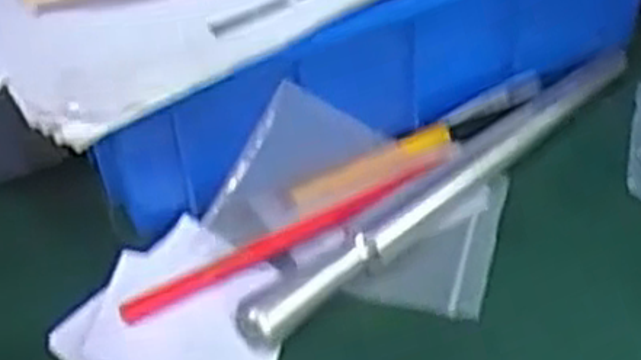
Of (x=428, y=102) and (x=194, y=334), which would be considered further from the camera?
(x=428, y=102)

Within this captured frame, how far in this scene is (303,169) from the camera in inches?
18.29

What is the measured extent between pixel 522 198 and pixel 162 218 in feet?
0.520

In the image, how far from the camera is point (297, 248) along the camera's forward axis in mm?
438

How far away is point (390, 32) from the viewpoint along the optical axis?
0.437 metres

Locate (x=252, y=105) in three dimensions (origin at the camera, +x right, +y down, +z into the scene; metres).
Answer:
(-0.027, -0.030, 0.424)

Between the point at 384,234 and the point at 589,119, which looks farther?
the point at 589,119

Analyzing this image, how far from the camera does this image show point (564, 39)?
487mm

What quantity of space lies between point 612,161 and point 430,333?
0.395ft

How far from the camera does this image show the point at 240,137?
1.422 feet

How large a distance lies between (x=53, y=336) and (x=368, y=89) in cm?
16.3

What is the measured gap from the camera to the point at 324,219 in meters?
0.449

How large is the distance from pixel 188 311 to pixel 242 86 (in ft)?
0.303

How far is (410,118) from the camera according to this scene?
0.473m

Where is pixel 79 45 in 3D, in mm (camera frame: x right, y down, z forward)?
(-100, -56, 440)

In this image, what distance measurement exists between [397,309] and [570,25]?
164 mm

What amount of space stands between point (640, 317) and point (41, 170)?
26.7 cm

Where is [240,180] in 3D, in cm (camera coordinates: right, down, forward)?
(-3.3, 0.0, 44.5)

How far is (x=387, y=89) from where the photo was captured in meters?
0.454

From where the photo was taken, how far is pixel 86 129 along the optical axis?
384 mm
